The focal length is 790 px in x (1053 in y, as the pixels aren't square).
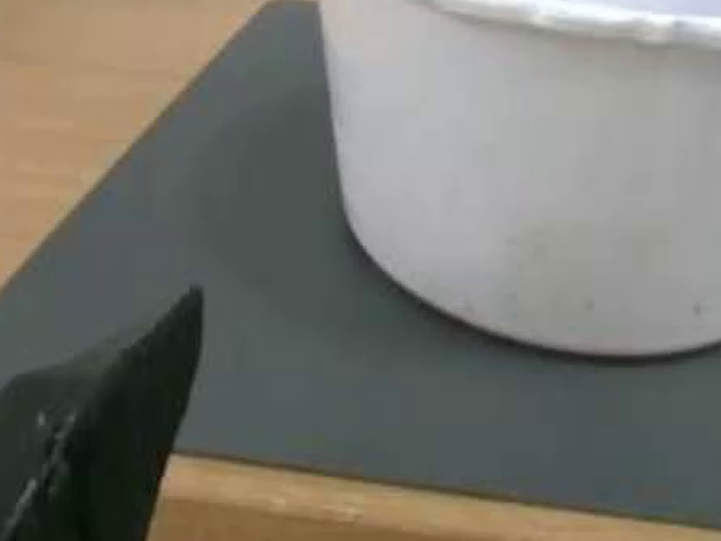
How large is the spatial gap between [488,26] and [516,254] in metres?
0.058

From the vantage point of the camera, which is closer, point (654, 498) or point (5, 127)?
point (654, 498)

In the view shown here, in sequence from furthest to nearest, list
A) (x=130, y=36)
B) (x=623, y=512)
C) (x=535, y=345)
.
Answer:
1. (x=130, y=36)
2. (x=535, y=345)
3. (x=623, y=512)

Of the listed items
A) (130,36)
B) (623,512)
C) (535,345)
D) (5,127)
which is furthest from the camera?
(130,36)

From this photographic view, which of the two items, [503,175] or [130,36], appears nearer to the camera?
[503,175]

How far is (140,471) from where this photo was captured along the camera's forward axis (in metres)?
0.105

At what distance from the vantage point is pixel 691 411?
23.8 centimetres

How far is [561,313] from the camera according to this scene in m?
0.251

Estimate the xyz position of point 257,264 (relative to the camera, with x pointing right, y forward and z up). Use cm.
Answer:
(-3.8, 30.5, 0.2)

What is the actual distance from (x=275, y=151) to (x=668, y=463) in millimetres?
223

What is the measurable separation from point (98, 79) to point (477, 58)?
0.975 feet

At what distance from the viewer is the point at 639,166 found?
222 mm

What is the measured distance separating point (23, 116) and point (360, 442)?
0.268 m

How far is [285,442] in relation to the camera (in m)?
0.230

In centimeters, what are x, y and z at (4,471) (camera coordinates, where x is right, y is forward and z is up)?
(-3.7, 8.5, -1.6)

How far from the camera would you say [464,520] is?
0.210 meters

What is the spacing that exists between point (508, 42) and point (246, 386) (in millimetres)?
112

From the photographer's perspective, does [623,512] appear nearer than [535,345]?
Yes

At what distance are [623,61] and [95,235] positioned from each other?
0.210 m

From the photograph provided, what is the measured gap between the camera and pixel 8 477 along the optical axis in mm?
83

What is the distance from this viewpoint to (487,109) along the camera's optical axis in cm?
22.6

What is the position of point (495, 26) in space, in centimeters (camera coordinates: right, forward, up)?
(3.7, 21.3, 5.0)

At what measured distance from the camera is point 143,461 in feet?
0.349
